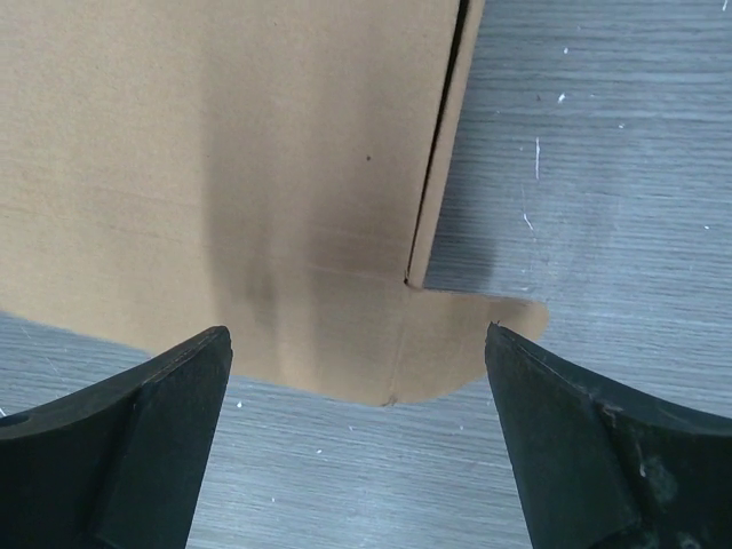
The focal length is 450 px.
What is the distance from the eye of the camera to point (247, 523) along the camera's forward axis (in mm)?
260

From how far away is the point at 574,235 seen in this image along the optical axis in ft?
0.636

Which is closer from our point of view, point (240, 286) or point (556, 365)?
point (556, 365)

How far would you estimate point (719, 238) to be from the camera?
18.6cm

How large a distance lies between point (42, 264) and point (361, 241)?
119 mm

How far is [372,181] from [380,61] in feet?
0.113

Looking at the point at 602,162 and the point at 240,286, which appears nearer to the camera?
the point at 240,286

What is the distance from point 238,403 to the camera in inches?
9.45

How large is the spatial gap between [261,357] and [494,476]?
144mm

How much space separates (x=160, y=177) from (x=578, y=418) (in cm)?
13.9

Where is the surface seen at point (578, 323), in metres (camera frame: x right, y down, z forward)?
(0.099, 0.020, 0.203)

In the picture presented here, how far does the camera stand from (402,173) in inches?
5.41

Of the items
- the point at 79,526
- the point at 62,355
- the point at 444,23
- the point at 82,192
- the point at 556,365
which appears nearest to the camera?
the point at 79,526

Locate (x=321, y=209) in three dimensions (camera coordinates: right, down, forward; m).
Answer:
(-0.012, -0.022, 0.144)

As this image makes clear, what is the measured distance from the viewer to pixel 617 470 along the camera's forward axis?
0.240 ft

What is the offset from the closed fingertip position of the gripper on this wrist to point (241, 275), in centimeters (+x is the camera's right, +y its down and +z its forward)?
(-3.8, -1.9, 0.4)

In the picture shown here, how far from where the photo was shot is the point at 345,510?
0.813 feet

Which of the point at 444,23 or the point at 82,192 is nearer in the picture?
the point at 444,23

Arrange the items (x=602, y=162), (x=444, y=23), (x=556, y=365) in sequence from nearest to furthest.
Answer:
(x=556, y=365) < (x=444, y=23) < (x=602, y=162)

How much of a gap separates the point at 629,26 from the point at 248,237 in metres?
0.165

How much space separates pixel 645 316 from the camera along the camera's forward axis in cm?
19.8

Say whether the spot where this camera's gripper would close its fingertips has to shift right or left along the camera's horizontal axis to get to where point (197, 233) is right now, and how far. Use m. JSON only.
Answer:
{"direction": "left", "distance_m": 0.053}

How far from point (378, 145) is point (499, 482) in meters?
0.184

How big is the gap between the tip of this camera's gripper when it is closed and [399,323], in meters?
0.016

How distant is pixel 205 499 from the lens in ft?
0.853

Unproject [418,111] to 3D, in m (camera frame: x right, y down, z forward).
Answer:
(0.017, -0.050, 0.133)

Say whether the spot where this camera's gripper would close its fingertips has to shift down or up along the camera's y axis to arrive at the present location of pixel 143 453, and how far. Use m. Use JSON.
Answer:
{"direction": "down", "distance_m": 0.018}
